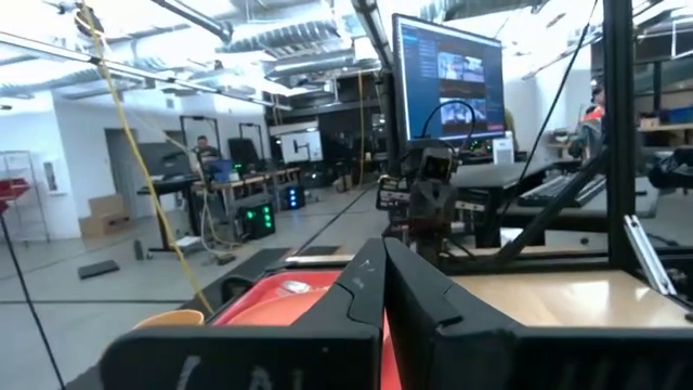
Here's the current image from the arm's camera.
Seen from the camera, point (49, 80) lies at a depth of 513.6 centimeters.
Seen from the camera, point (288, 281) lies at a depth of 74.3 centimeters.
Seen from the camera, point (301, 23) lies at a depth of 444.7 centimeters.
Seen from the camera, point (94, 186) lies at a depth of 558.4 centimeters.
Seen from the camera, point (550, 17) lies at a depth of 488.3 centimeters.
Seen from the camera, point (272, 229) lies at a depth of 479.9 centimeters.
